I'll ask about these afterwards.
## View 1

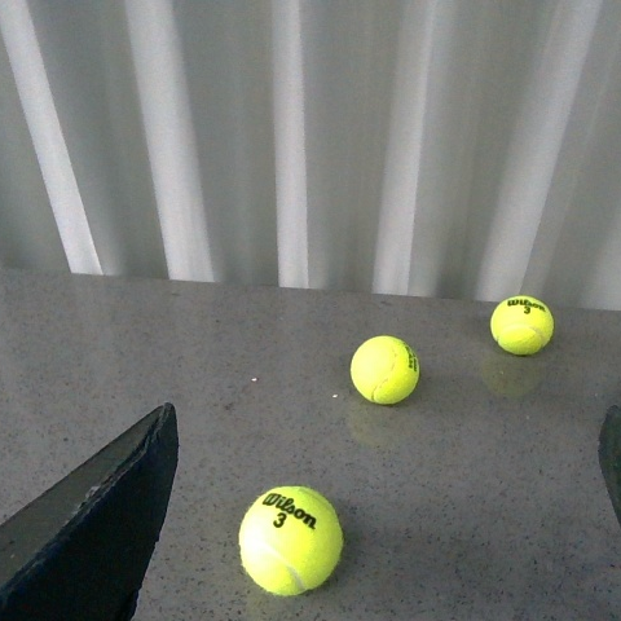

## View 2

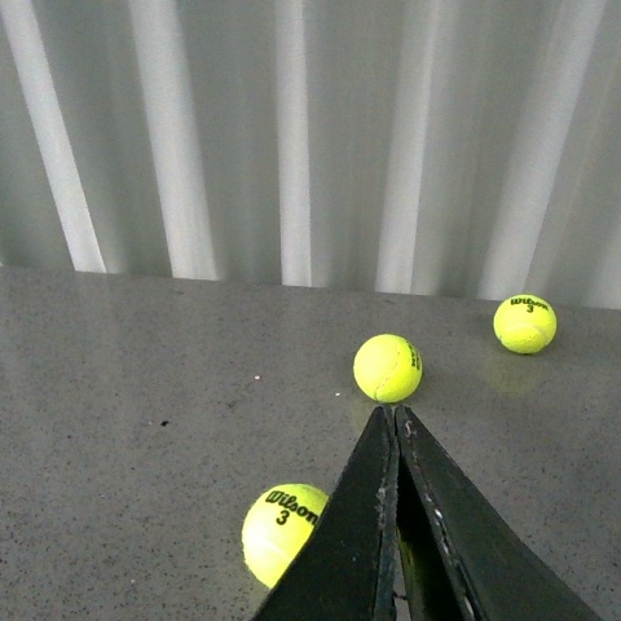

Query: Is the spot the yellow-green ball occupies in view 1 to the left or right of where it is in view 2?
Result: left
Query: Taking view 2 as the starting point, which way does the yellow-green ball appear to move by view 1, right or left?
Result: left
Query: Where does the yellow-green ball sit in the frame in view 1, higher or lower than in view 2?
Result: lower
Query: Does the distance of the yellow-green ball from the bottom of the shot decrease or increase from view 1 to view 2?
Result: increase
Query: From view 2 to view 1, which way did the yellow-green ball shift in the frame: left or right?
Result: left
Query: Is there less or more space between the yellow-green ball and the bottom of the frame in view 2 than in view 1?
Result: more
